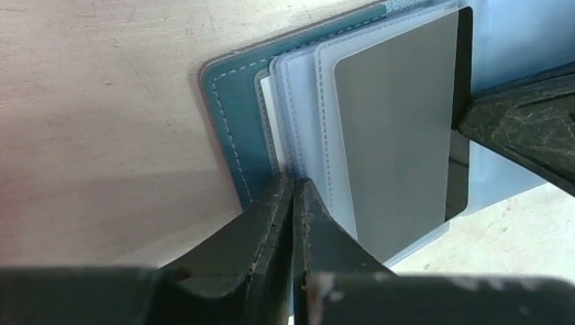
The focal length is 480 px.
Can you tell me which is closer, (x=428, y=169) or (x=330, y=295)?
(x=330, y=295)

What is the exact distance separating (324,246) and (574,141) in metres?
0.106

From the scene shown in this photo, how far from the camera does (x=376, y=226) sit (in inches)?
6.90

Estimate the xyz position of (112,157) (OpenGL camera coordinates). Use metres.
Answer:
(-0.046, 0.001, -0.127)

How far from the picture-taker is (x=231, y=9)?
121mm

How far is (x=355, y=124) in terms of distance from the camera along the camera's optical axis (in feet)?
0.491

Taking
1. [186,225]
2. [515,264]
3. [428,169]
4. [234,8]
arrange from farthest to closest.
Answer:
[515,264] > [428,169] > [186,225] > [234,8]

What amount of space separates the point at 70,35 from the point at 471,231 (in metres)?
0.190

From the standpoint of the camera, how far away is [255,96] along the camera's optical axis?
0.135 m

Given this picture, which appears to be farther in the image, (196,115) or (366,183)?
(366,183)

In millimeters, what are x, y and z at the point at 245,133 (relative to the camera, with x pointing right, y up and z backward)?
(-12, 9, -140)

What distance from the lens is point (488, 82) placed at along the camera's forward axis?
167mm

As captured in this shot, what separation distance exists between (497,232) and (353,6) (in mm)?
155

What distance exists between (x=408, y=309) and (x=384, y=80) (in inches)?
4.81

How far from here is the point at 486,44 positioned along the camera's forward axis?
158 millimetres

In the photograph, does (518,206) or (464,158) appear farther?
(518,206)

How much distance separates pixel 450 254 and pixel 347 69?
0.416ft

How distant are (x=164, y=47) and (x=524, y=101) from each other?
4.45 inches

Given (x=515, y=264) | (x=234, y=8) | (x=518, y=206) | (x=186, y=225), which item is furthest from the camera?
(x=515, y=264)

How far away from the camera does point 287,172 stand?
152 mm

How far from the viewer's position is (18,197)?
0.395 feet

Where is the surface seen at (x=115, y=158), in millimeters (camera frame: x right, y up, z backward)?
(-45, 1, -127)

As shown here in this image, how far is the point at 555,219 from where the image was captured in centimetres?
26.1
